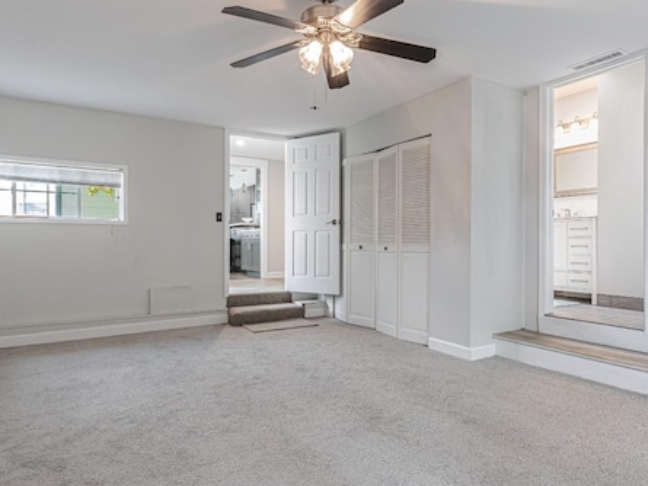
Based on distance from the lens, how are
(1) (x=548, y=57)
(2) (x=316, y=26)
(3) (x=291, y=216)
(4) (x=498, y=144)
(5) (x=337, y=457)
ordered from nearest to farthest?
(5) (x=337, y=457) < (2) (x=316, y=26) < (1) (x=548, y=57) < (4) (x=498, y=144) < (3) (x=291, y=216)

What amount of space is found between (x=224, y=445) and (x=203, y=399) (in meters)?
0.71

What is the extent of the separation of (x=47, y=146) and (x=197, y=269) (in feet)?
6.58

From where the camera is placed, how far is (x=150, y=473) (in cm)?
188

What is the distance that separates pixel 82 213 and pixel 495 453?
464cm

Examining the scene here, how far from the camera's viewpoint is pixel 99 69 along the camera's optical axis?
144 inches

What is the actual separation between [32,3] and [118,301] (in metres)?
3.06

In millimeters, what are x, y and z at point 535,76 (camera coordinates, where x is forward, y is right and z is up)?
(3656, 1837, 1443)

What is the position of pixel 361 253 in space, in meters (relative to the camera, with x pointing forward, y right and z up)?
(5.10, 0.46, -0.14)

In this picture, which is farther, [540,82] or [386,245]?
[386,245]

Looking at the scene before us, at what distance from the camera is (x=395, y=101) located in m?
4.37

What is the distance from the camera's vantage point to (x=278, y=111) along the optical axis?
477 centimetres

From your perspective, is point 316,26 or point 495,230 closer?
point 316,26

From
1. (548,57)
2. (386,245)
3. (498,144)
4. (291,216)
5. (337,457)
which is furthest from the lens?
(291,216)

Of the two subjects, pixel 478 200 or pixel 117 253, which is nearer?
pixel 478 200

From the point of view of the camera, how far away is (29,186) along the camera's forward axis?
4.60 m

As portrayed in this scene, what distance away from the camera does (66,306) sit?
4601 mm

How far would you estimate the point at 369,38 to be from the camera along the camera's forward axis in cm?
243

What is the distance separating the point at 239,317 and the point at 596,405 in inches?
149

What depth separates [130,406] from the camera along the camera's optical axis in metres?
2.67

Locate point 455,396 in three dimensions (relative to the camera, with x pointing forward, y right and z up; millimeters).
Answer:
(2762, 872, -1020)

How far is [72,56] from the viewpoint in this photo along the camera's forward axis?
11.2 ft

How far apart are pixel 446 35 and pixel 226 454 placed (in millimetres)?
2919
